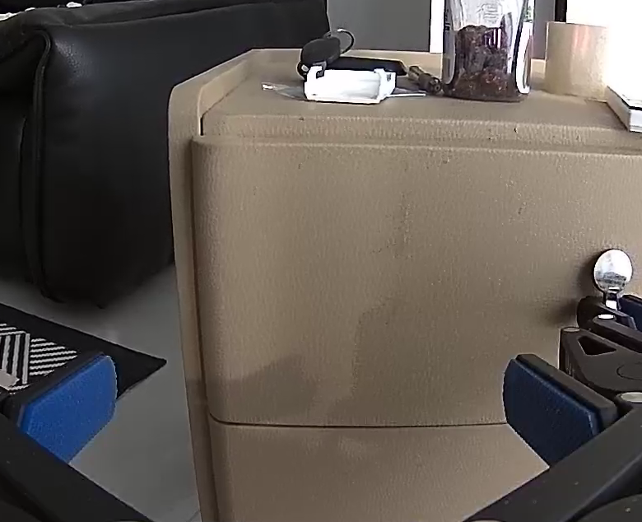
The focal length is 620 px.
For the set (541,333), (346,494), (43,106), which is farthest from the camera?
(43,106)

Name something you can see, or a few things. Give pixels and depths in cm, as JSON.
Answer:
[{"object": "beige leather-textured cabinet", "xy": [401, 250], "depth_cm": 28.6}, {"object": "black sofa", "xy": [30, 86], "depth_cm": 80.7}, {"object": "knob", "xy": [612, 271], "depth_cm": 28.3}]

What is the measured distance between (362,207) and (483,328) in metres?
0.09

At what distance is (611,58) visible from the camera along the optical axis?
38.3 cm

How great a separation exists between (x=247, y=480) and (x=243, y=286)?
0.13 m

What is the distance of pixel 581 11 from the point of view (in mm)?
948

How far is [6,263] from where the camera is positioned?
3.136 feet

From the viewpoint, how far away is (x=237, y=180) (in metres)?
0.28

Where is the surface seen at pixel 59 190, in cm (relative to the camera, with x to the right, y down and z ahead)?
(-38.4, -9.9, 84.3)

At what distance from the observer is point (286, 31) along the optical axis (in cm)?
131.9

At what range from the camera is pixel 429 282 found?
292 mm

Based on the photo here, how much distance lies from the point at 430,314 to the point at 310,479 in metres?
0.12

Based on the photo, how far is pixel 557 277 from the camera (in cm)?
29.1

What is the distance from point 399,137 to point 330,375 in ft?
0.41

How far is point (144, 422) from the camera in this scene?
2.452 ft

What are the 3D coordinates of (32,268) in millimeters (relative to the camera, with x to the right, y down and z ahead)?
(-464, 19, 916)

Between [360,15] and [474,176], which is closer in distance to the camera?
[474,176]

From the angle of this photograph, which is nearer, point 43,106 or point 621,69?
point 621,69
